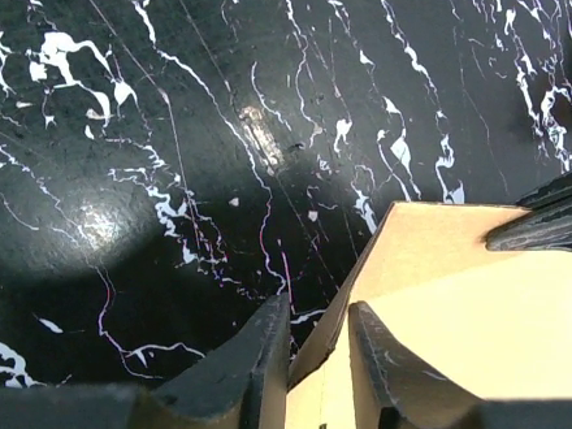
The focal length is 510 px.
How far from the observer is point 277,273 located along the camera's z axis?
0.28 m

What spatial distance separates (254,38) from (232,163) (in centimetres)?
6.7

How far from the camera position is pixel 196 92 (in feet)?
0.84

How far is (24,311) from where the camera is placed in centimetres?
21.9

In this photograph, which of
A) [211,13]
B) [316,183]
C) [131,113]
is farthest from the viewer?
[316,183]

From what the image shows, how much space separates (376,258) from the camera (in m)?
0.18

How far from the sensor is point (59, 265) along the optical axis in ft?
0.74

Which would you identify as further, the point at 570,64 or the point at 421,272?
the point at 570,64

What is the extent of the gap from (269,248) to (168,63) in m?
0.11

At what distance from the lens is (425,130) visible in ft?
1.10

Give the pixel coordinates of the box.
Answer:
[523, 315]

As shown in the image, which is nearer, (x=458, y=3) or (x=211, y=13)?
(x=211, y=13)

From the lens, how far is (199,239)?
257 millimetres

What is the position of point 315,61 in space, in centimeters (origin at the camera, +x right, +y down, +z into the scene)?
(1.7, -8.7, 29.3)

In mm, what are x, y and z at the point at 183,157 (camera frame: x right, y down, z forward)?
(-49, -27, 254)

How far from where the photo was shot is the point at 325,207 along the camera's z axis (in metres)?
0.30

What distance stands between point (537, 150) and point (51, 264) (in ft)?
1.19

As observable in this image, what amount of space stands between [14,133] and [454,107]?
268 mm
